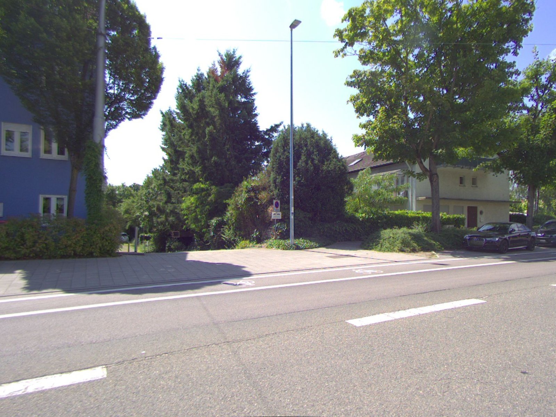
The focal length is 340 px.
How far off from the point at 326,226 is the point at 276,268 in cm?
945

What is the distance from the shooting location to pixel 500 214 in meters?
33.8

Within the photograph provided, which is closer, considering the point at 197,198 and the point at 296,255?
the point at 296,255

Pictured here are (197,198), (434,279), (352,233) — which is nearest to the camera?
(434,279)

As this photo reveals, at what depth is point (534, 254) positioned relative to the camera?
14.2 meters

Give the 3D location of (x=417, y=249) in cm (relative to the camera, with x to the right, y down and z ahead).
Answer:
(651, 185, 1583)

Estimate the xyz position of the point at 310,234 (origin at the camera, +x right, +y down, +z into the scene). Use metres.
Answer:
(1.83, 1.37, 18.88)

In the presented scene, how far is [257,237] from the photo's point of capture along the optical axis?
66.8ft

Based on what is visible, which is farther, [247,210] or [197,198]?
[197,198]

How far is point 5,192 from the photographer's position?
1378cm

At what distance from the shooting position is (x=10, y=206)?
1388cm

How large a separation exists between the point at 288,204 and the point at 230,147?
14.1 m

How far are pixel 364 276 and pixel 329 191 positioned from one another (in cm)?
1087

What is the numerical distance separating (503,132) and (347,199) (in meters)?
10.1

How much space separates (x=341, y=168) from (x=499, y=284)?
40.0ft

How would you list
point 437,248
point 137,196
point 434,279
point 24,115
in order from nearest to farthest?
point 434,279
point 24,115
point 437,248
point 137,196

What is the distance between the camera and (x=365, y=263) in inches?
445

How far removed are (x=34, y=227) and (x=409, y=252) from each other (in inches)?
549

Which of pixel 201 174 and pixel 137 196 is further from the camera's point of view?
pixel 137 196

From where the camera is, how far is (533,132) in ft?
73.8

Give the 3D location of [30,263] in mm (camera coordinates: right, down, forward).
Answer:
(-7113, 1522, 9985)

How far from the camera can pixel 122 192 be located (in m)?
62.0

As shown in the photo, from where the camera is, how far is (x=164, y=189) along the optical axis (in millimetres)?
35639
